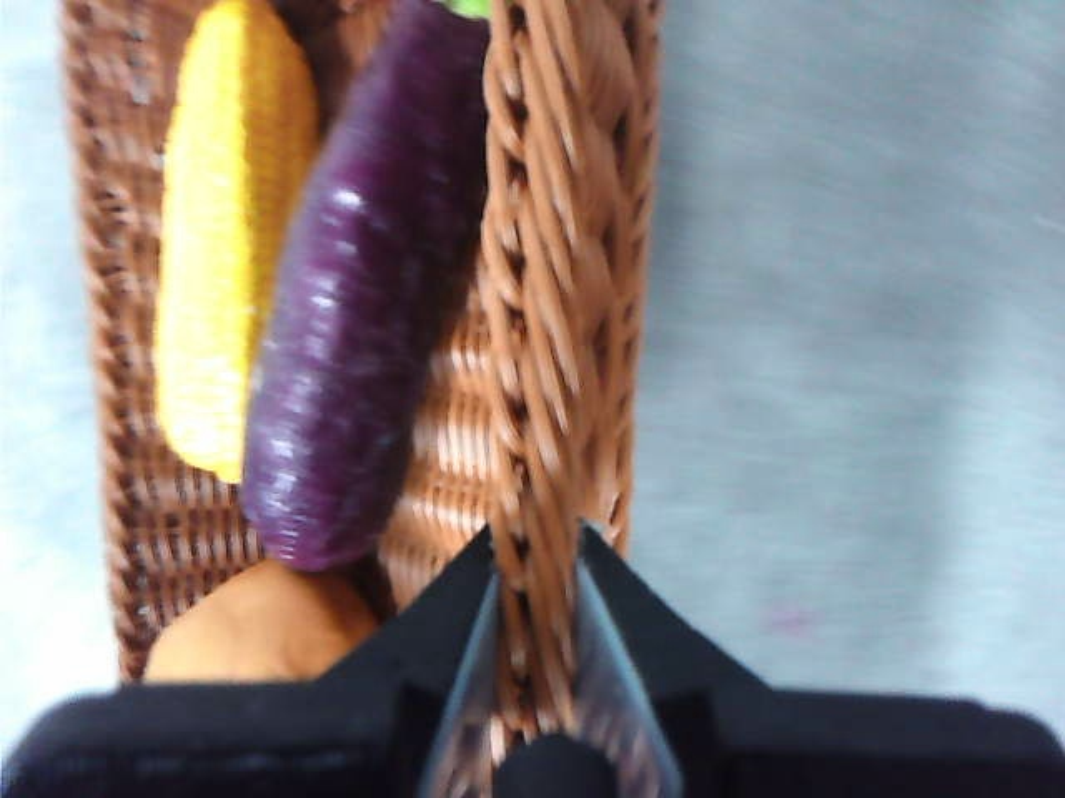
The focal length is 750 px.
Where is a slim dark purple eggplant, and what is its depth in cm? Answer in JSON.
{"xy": [383, 233], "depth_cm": 14.3}
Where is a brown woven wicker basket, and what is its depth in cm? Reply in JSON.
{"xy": [523, 436], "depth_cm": 11.1}
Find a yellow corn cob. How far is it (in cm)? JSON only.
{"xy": [242, 140], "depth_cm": 17.5}
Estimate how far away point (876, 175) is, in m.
0.19
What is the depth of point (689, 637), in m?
0.09
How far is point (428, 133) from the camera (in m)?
0.14
